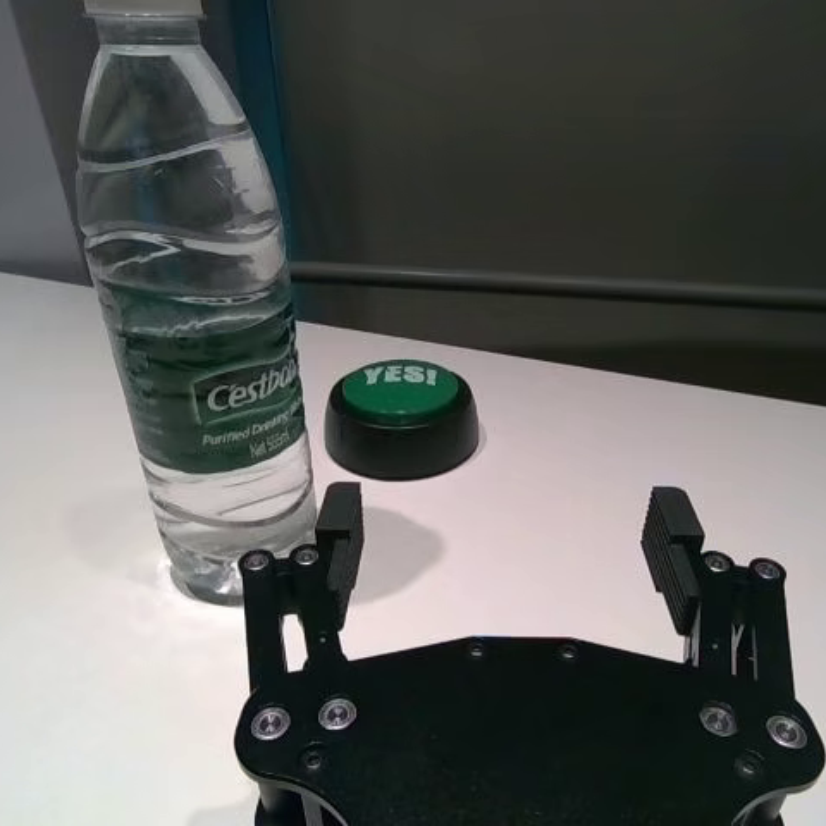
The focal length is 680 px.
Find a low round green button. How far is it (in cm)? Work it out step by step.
Position in the image: (406, 415)
Edge pixels: (324, 420), (479, 420)
Size in the image = 479 − 324 = 155 px
Physical size ≈ 8.3 cm
Distance from the camera = focal length × physical size / size in the image = 680 × 8.3 / 155 = 36.4 cm
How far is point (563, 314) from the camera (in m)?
0.810
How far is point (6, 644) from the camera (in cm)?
26.1
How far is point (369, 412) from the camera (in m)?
0.346
